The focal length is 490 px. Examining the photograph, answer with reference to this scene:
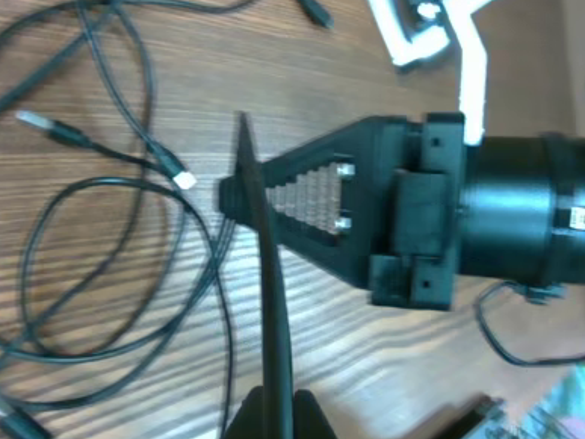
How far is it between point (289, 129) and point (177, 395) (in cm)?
19.0

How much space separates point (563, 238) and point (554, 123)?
24.31 inches

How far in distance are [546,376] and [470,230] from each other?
0.56 metres

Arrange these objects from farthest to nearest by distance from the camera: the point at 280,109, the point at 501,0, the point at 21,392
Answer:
the point at 501,0 → the point at 280,109 → the point at 21,392

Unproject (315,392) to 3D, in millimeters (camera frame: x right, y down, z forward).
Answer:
(16, 124, 346)

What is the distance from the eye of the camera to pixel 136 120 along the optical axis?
27.1cm

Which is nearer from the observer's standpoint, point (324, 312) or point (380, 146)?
point (380, 146)

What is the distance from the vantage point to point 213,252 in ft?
0.97

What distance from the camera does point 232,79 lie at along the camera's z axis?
12.51 inches

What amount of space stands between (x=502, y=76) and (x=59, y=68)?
521 mm

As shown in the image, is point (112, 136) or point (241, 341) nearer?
point (112, 136)

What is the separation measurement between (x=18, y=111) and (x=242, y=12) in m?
0.16

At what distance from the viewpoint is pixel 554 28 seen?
0.73 m

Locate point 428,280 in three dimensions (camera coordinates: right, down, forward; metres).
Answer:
(0.044, 0.020, 0.160)

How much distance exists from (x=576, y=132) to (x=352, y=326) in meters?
0.60

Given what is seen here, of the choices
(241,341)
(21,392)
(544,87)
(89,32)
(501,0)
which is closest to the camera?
(21,392)

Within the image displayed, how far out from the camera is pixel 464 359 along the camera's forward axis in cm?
49.1

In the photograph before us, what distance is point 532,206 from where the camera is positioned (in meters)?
0.17

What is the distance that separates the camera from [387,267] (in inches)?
6.58

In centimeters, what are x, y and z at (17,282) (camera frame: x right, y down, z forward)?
(-12.7, 2.9, 22.2)

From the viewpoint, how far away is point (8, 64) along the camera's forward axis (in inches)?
8.99

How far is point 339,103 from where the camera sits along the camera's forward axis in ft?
1.28

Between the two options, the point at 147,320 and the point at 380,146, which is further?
the point at 147,320
